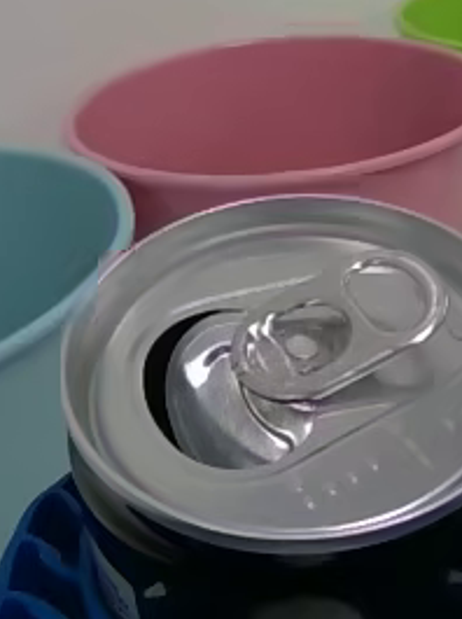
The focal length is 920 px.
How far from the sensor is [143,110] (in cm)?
39.6

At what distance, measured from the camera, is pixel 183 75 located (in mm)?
405

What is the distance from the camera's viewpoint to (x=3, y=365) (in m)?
0.216

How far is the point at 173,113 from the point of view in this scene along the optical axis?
1.336 ft

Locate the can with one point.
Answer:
[302, 491]

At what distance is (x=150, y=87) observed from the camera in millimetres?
396

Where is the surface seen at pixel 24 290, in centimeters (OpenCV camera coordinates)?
(-7.5, -0.8, 34.6)

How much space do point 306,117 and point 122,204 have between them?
0.172 metres

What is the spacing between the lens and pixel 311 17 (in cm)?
48.0

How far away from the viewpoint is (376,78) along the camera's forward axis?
402 millimetres

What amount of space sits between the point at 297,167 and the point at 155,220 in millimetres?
153

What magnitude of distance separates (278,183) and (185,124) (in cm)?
15.1

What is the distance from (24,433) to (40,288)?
0.398ft

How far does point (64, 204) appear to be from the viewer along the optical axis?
31.7 cm

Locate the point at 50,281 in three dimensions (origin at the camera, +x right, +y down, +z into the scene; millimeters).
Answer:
(-64, -11, 338)
